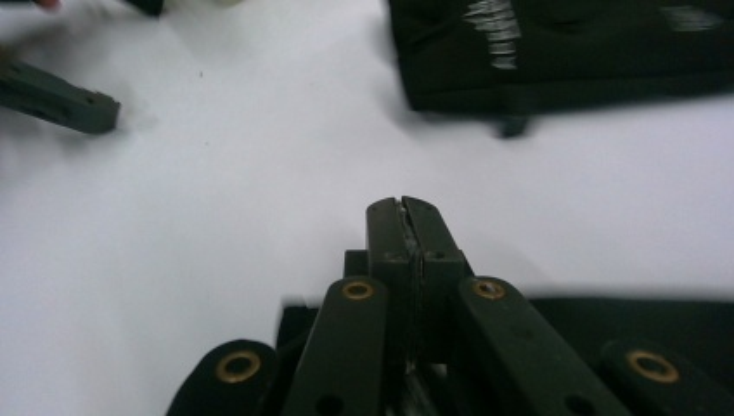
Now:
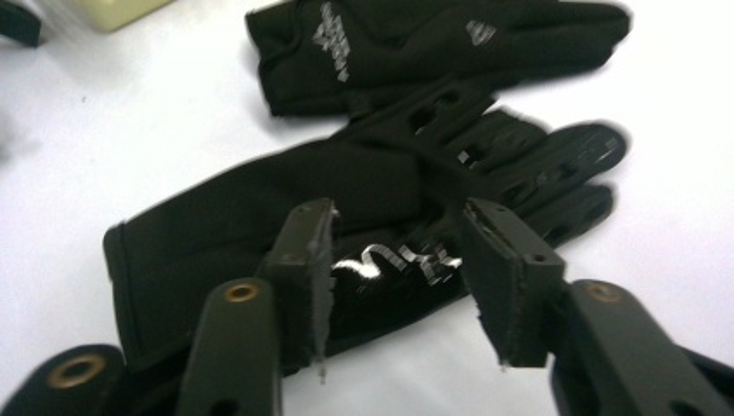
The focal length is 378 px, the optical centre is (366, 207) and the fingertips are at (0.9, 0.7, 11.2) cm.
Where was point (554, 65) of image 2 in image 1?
out of view
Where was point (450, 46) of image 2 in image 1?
[647, 34]
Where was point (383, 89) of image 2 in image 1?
[554, 85]
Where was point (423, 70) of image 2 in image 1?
[606, 65]
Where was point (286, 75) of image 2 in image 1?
[433, 61]
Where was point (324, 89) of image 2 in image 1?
[477, 80]
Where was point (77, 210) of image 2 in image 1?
[191, 197]
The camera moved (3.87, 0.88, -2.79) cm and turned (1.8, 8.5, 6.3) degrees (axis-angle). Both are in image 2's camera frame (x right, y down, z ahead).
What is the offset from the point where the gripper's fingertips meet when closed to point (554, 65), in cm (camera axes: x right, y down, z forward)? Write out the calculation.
Same point in image 1: out of view, so can't triangulate
Estimated depth ≈ 20.6 cm
Right of the camera ≈ 10.4 cm
Down from the camera ≈ -7.8 cm
Offset = (right, down, depth) - fingertips = (10.4, -7.8, 20.6) - (0.9, 0.7, 11.2) = (9.5, -8.5, 9.4) cm
Between the fingers? no
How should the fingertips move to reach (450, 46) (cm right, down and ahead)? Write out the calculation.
Same point in image 1: (647, 34)
Lens distortion: small
Corrected for the turn = (647, 34) rotated by (-1.8, -8.5, -6.3) degrees = (548, 38)
Parallax in x = 548 - 450 = 98 px
Pixels from centre = 548 - 366 = 182 px
Depth = (focal length × move right - pixels from centre × move ahead) / parallax = (378 × 3.87 - 182 × (-2.79)) / 98 = (1462.86 - (-507.78)) / 98 = 1970.64 / 98 = 20.1 cm
Right of the camera = (x - centre x) × depth / focal length = (450 - 366) × 20.1 / 378 = 4.5 cm
Down from the camera = (y - centre y) × depth / focal length = (46 - 207) × 20.1 / 378 = -8.6 cm
Offset = (right, down, depth) - fingertips = (4.5, -8.6, 20.1) - (0.9, 0.7, 11.2) = (3.6, -9.3, 8.9) cm
Between the fingers? no
